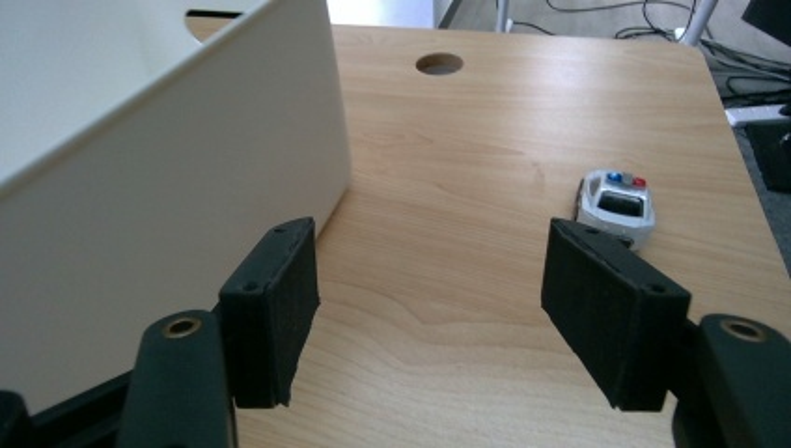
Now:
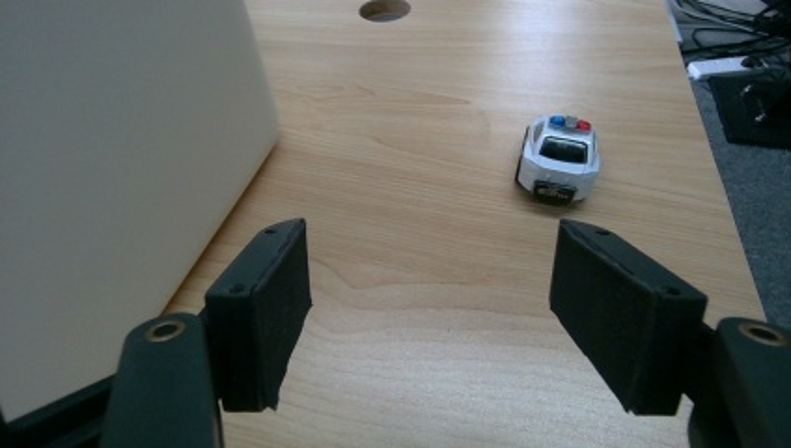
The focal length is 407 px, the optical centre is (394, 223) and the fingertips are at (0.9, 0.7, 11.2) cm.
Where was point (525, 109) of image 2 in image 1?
[576, 161]
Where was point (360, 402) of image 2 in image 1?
[436, 431]
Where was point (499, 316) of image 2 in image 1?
[561, 356]
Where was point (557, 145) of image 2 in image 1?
[614, 199]
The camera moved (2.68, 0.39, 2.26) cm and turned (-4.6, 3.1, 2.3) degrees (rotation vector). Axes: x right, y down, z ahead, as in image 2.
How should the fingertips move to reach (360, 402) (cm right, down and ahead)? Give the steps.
Match in image 1: (436, 431)
Lens distortion: small
Without the rotation = (436, 431) rotated by (4.6, -3.1, -2.3) degrees = (420, 389)
Shift in x = 420 - 360 = 60 px
Pixels from centre = 420 - 394 = 26 px
Depth = (focal length * move right - pixels from centre * move ahead) / shift = (407 * 2.68 - 26 * 2.26) / 60 = (1090.76 - 58.76) / 60 = 1032 / 60 = 17.2 cm
Right of the camera = (x - centre x) * depth / focal length = (360 - 394) * 17.2 / 407 = -1.4 cm
Down from the camera = (y - centre y) * depth / focal length = (402 - 223) * 17.2 / 407 = 7.6 cm
Offset = (right, down, depth) - fingertips = (-1.4, 7.6, 17.2) - (0.9, 0.7, 11.2) = (-2.3, 6.9, 6.0) cm
If I closed now, would that point be between the fingertips? no
